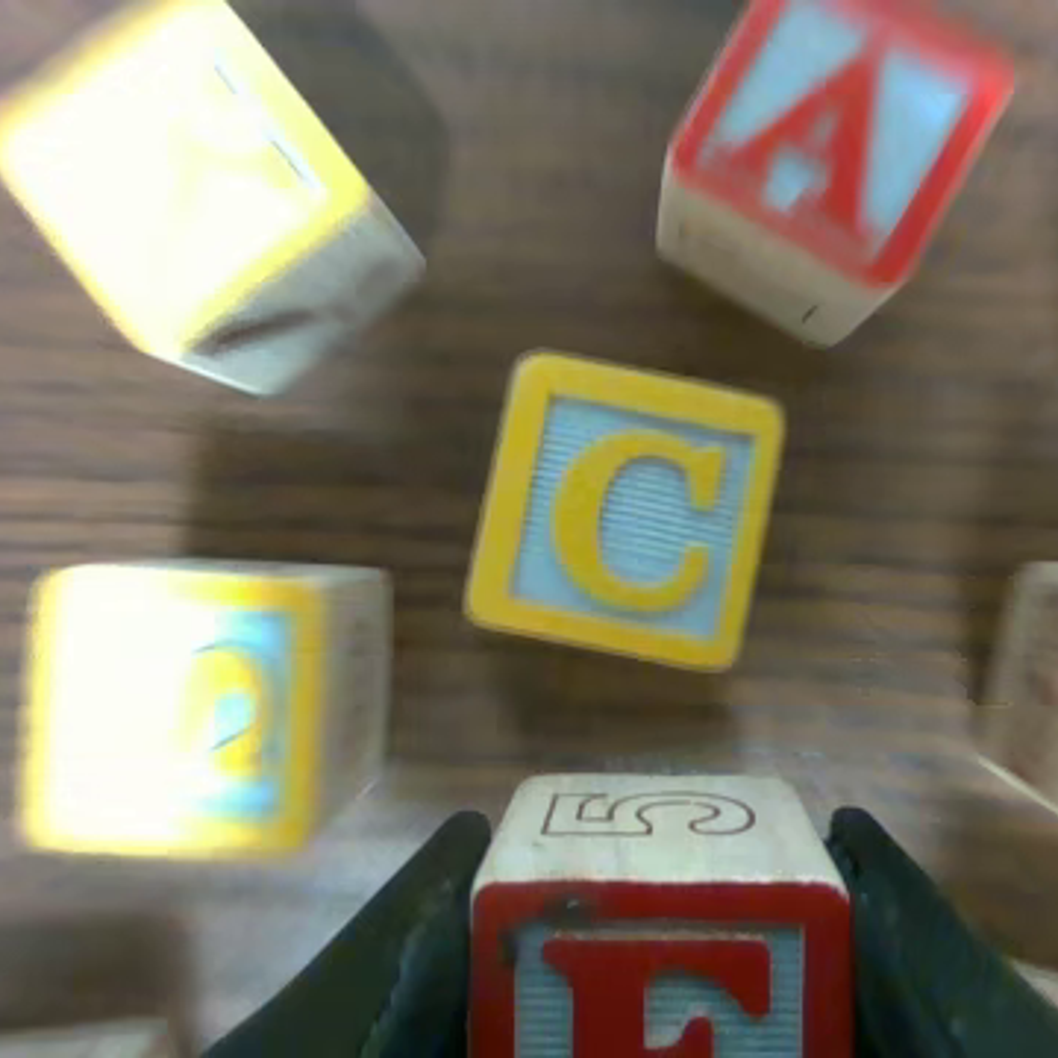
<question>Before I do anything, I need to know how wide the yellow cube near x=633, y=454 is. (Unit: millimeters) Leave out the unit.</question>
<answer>30</answer>
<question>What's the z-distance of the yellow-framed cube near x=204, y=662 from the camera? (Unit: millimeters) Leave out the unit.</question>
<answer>102</answer>
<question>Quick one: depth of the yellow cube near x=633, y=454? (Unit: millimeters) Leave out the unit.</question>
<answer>103</answer>
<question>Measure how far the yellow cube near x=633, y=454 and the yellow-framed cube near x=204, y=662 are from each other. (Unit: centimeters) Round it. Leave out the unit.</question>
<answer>5</answer>
